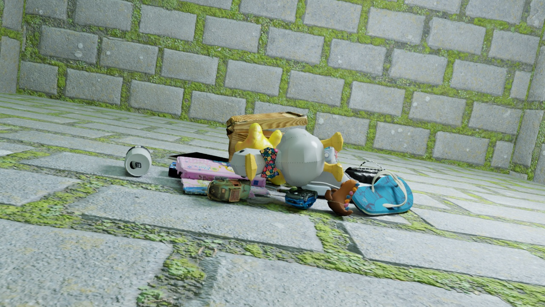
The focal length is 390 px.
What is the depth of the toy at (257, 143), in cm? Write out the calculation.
Opposite edges: (252, 123), (252, 180)
Physical size across the line of sight ≈ 15.9 cm
Size in pixels = 180 - 123 = 57 px
Distance = focal length * physical size / size in pixels = 390 * 15.9 / 57 = 108.8 cm
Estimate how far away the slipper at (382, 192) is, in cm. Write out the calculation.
Opposite edges: (351, 198), (413, 198)
Physical size across the line of sight ≈ 16.5 cm
Size in pixels = 413 - 351 = 62 px
Distance = focal length * physical size / size in pixels = 390 * 16.5 / 62 = 103.8 cm
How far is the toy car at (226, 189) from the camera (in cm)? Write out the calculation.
Opposite edges: (207, 190), (249, 191)
Physical size across the line of sight ≈ 9.6 cm
Size in pixels = sqrt((249 - 207)^2 + (191 - 190)^2) = 42 px
Distance = focal length * physical size / size in pixels = 390 * 9.6 / 42 = 89.1 cm
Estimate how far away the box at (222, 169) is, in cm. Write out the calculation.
Opposite edges: (177, 174), (266, 181)
Physical size across the line of sight ≈ 22.3 cm
Size in pixels = sqrt((266 - 177)^2 + (181 - 174)^2) = 89 px
Distance = focal length * physical size / size in pixels = 390 * 22.3 / 89 = 97.7 cm
